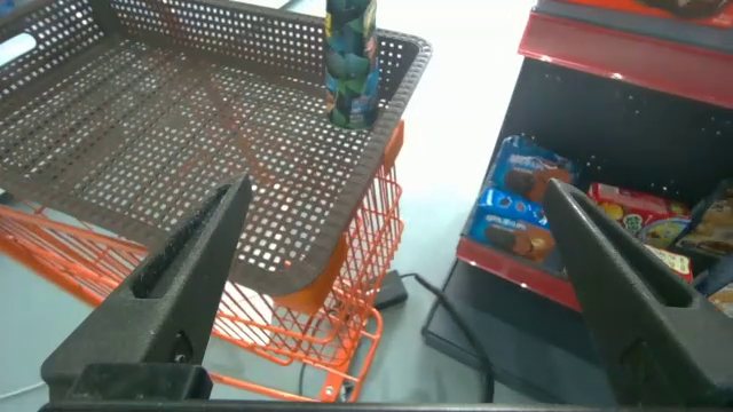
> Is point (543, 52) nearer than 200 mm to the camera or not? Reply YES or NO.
NO
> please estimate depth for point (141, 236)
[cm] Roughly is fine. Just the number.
29
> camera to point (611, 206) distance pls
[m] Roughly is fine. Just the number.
0.64
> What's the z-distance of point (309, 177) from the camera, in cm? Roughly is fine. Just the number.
41
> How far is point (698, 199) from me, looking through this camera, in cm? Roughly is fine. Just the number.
62
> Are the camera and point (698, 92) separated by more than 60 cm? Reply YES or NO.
NO
